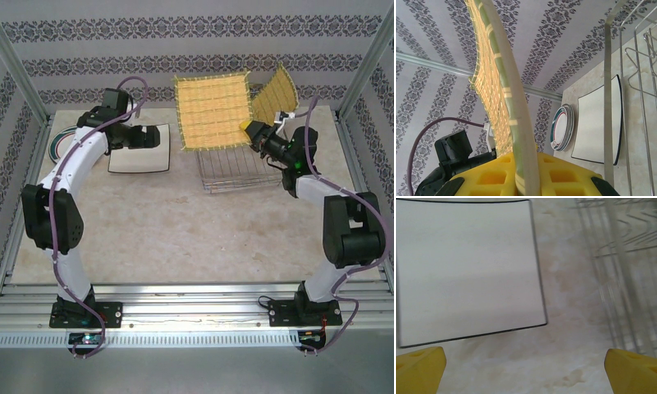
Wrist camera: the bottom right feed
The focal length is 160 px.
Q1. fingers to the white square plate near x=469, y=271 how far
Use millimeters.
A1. 207

